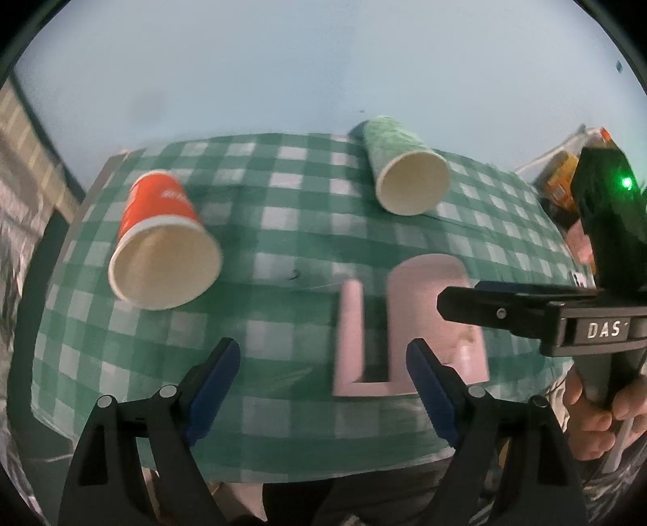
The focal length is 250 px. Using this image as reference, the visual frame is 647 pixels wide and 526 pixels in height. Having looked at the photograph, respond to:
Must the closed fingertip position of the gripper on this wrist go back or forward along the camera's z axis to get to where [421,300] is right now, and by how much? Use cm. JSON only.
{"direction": "forward", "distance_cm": 2.4}

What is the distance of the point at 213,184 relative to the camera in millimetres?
253

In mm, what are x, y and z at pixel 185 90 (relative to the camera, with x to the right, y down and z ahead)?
(-181, -242, 225)

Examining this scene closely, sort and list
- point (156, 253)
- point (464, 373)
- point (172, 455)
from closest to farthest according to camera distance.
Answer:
point (172, 455)
point (464, 373)
point (156, 253)

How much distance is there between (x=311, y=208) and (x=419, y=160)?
126mm

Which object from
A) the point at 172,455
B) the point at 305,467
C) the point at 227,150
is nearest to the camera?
the point at 172,455

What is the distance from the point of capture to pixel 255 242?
224mm

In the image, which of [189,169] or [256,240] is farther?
[189,169]

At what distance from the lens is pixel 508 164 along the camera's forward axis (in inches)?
14.96

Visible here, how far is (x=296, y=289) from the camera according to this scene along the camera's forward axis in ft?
0.686

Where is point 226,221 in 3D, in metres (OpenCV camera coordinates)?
(-0.095, -0.052, 0.231)

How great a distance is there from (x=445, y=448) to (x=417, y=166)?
0.918 ft

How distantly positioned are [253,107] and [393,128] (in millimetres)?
187

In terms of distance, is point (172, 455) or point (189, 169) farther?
point (189, 169)

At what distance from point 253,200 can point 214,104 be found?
0.169 m

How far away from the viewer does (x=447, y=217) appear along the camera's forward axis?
285mm

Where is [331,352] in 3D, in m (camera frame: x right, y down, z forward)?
(0.007, 0.062, 0.188)

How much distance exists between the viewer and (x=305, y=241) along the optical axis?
233 millimetres

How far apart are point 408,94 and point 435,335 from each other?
1.066 feet

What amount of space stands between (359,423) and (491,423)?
0.136 metres

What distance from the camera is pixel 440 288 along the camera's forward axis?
0.151 meters

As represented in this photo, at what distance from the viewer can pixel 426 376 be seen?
0.085 metres

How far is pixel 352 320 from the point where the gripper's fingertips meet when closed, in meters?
0.067

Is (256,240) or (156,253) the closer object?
(156,253)

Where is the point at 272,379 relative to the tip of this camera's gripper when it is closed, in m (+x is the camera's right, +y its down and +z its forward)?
(-0.037, 0.045, 0.041)

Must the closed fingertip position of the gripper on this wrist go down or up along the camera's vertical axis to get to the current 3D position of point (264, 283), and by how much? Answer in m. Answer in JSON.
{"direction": "up", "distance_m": 0.026}

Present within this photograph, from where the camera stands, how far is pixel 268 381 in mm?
171
